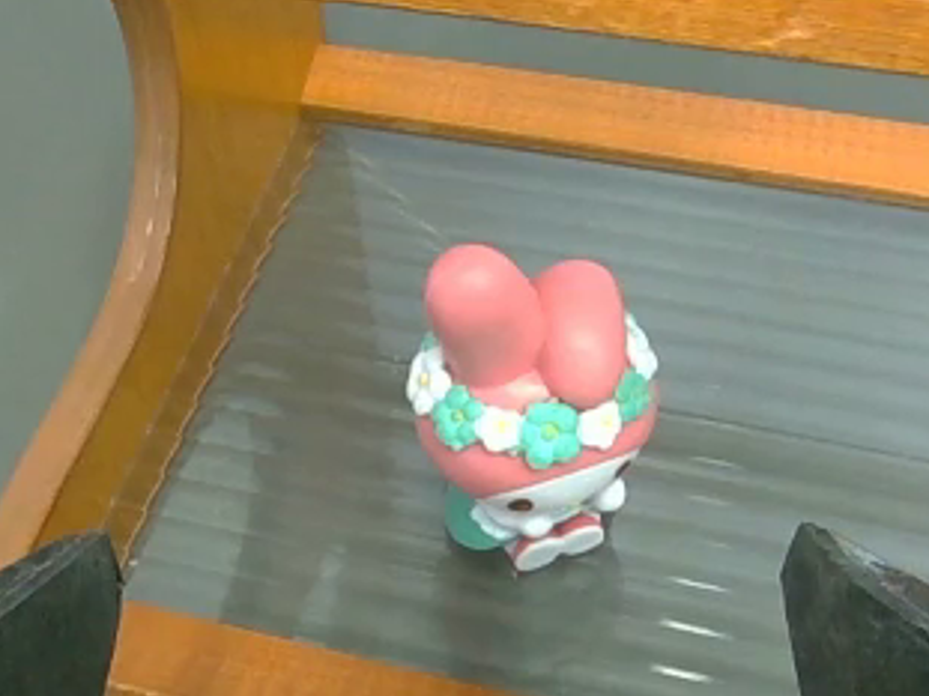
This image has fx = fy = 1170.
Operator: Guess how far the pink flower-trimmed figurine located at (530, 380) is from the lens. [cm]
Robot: 19.5 centimetres
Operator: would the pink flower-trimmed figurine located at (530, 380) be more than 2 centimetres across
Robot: yep
